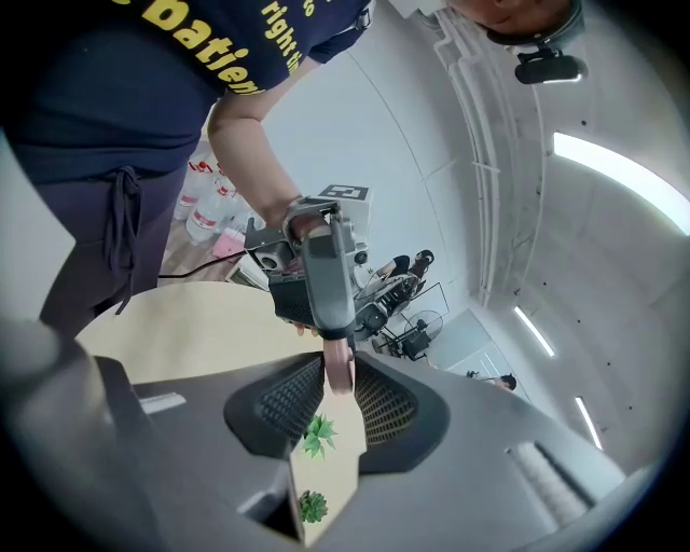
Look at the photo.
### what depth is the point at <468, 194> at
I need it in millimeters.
2030 millimeters.

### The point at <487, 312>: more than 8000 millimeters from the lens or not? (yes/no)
No.

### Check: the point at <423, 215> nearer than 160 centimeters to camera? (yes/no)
No.

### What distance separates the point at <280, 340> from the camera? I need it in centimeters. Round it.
47 centimeters.

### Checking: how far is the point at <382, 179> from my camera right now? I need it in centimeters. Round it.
171 centimeters.

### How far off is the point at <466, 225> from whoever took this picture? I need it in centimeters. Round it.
239 centimeters.

